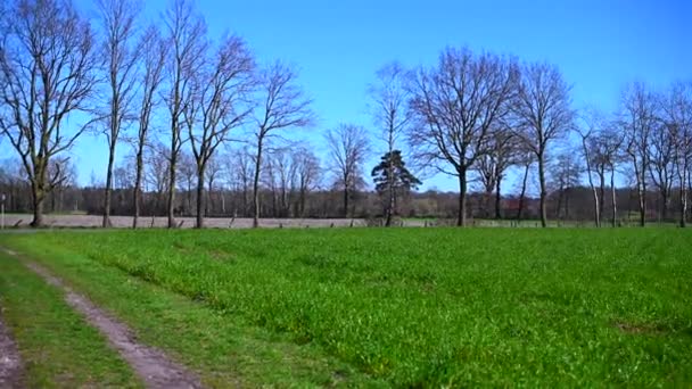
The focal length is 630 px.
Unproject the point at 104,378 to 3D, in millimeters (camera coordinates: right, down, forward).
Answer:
(-2767, 2103, 7199)

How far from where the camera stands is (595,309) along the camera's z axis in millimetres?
12750

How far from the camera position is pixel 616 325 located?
37.0 feet

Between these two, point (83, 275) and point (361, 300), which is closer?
point (361, 300)

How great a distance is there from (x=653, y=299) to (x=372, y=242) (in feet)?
64.2

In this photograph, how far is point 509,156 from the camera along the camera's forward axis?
68.6 m

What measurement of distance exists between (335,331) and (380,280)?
8.33 metres

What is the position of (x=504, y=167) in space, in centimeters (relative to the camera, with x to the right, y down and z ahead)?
(1932, -325, 7656)

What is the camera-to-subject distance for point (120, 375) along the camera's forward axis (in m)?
7.30

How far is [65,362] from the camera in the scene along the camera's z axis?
25.9 feet

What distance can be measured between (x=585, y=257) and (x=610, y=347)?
17.2m

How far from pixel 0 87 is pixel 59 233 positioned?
1861 cm

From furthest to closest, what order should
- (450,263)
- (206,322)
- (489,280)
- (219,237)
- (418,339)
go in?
(219,237) > (450,263) > (489,280) > (206,322) > (418,339)

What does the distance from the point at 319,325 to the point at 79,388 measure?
4013 millimetres

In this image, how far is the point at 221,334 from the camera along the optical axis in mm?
9742

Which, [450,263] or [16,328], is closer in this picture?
[16,328]

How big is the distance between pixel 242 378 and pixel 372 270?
12852 millimetres

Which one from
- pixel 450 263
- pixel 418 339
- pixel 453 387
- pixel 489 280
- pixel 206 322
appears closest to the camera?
pixel 453 387

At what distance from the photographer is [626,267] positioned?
69.6 ft

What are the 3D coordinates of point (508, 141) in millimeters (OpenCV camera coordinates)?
(17010, -5551, 66000)

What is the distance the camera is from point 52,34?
52.3 meters

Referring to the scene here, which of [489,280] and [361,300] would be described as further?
[489,280]

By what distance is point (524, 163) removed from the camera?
71.4 meters
